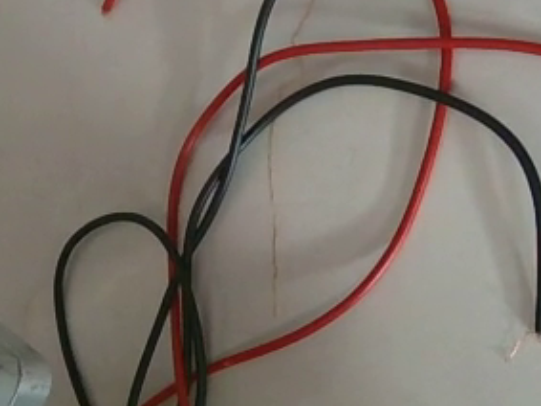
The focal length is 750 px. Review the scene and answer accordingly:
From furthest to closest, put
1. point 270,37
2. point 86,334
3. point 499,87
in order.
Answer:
point 86,334
point 270,37
point 499,87

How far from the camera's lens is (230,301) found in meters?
0.25

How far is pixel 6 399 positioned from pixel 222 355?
0.343ft

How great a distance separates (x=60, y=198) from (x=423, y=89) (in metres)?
0.14

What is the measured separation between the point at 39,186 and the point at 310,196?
10.9 cm

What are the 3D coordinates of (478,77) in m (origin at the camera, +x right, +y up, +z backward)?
(0.059, 0.035, -0.214)

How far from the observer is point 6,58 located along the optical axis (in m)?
0.29

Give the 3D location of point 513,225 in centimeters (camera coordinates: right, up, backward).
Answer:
(6.7, -0.6, -20.9)

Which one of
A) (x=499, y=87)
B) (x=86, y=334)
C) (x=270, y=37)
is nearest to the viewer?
(x=499, y=87)

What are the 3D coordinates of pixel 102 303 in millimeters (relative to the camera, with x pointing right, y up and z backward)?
(-60, -36, -267)

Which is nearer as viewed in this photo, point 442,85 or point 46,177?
point 442,85

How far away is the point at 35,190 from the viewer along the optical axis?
281 mm

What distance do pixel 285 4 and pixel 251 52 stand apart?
0.066ft

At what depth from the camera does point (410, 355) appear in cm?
22.1

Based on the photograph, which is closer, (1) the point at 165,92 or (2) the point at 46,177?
(1) the point at 165,92

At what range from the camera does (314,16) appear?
0.23m

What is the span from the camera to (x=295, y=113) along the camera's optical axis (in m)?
0.24

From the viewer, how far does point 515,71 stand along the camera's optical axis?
0.21 m

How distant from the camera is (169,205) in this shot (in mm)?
253

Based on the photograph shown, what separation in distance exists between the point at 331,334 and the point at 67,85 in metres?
0.13

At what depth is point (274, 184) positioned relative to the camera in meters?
0.24
